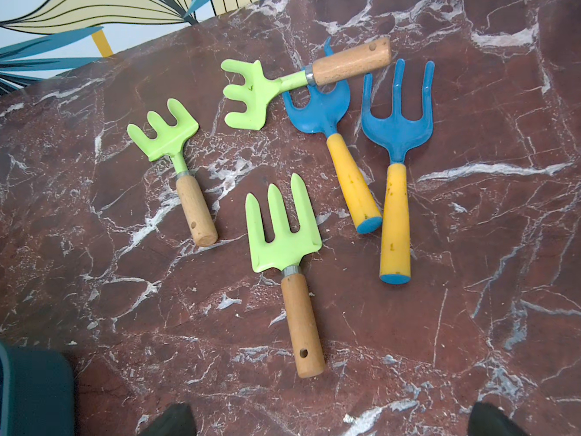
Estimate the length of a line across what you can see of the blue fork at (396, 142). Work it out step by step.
Actual size ≈ 21.5 cm
Edges: (393, 284), (398, 60)
Size in pixels = sqrt((398 - 393)^2 + (284 - 60)^2) = 224 px
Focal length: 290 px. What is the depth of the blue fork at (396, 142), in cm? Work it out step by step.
Depth = focal length * actual size / size in pixels = 290 * 21.5 / 224 = 27.8 cm
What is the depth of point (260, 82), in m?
0.334
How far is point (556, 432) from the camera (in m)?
0.206
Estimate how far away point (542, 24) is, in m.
0.309
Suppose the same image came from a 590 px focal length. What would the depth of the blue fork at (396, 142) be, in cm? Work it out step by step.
Depth = focal length * actual size / size in pixels = 590 * 21.5 / 224 = 56.6 cm
